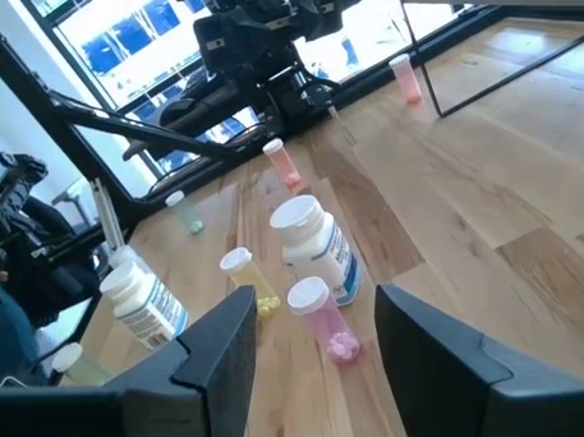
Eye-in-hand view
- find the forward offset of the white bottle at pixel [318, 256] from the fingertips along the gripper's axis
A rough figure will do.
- Close to 17 centimeters.
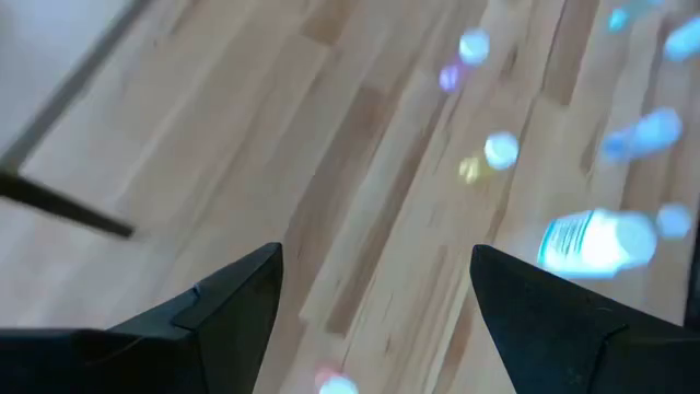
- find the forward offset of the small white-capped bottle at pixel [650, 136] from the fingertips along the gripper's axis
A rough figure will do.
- Close to 25 centimeters.
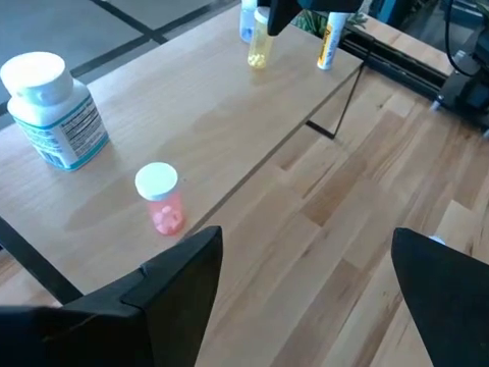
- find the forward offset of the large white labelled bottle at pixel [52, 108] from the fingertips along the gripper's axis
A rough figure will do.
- Close to 14 centimeters.
